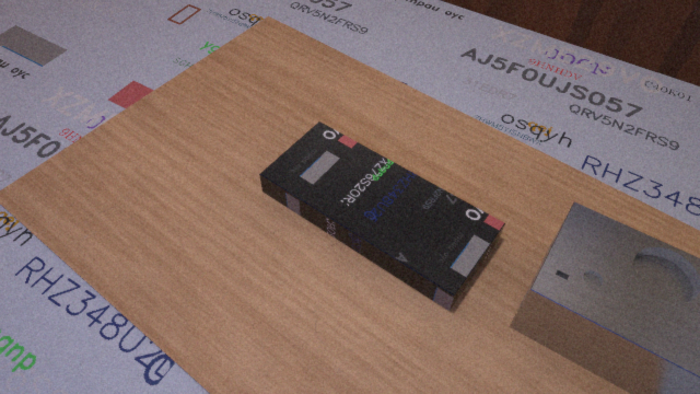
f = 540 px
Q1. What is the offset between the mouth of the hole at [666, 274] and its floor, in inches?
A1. 0.4

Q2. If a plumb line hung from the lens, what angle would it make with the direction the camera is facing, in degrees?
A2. 38

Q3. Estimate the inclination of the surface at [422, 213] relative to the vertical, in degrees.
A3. 90

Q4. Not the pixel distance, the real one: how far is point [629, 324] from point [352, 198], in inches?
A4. 9.3

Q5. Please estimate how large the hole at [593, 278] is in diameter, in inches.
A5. 0.5

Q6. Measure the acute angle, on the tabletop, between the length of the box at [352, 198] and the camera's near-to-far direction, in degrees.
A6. 54

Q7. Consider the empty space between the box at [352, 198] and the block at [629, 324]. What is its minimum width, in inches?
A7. 1.6

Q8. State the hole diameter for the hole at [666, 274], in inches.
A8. 1.9

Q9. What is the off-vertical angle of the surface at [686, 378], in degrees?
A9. 1

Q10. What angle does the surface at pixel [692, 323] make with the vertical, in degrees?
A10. 90

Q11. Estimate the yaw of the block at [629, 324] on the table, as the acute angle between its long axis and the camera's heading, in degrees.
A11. 58

